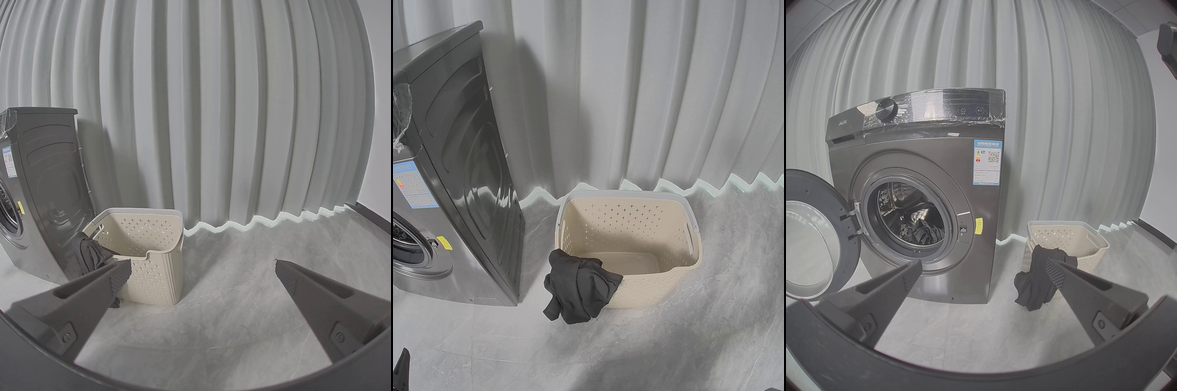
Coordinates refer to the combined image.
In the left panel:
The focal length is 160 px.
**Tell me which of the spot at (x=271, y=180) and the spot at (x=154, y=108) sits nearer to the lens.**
The spot at (x=154, y=108).

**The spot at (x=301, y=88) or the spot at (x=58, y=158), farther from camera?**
The spot at (x=301, y=88).

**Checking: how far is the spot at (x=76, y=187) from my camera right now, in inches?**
27.5 inches.

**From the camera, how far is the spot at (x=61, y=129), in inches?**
21.7 inches.

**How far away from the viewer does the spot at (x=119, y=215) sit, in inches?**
27.5 inches.

